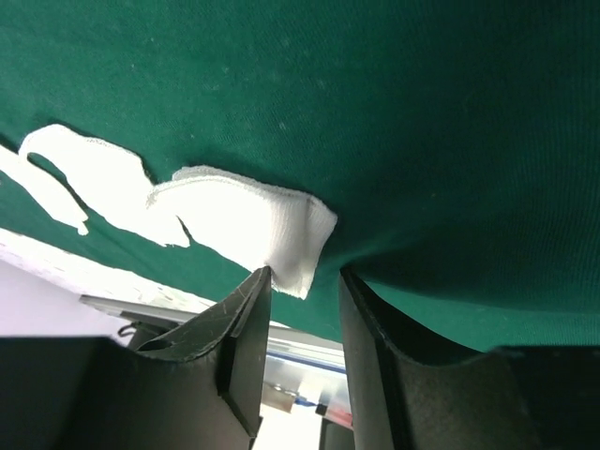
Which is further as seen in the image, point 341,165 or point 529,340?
point 529,340

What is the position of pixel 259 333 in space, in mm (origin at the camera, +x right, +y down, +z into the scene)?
(-14, 30, 109)

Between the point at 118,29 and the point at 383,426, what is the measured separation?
91mm

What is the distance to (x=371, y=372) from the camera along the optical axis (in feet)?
0.236

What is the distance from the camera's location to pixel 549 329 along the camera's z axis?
0.122m

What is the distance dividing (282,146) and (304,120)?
0.011 meters

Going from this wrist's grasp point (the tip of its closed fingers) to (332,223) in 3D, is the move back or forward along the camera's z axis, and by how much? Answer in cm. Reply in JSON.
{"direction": "back", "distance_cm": 4.3}

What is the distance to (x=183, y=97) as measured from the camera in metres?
0.085

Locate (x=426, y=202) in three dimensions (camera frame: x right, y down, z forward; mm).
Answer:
(28, -7, 88)

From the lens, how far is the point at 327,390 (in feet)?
1.869

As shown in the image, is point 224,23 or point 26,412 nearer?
point 26,412

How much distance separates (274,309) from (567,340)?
153 mm

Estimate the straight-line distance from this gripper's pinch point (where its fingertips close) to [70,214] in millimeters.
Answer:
130

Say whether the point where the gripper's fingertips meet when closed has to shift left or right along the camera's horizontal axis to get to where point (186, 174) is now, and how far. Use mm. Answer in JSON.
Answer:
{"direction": "left", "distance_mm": 35}

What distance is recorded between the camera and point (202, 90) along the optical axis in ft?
0.266

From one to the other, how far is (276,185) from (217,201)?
24mm

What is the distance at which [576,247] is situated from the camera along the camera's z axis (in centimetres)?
8.3

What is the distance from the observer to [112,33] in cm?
7.5

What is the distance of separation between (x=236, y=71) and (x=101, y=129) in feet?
0.206

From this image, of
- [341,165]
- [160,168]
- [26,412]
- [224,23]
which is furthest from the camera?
[160,168]

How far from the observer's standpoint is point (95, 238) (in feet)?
0.796

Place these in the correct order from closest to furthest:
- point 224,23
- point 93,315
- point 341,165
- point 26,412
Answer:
point 26,412 < point 224,23 < point 341,165 < point 93,315

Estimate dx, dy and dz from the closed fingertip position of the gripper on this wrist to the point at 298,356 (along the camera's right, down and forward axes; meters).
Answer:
(-0.008, 0.111, 0.229)

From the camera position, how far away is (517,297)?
11.1 centimetres

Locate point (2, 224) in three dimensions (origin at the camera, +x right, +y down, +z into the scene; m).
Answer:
(-0.272, -0.006, 0.325)

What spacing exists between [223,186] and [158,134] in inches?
0.89
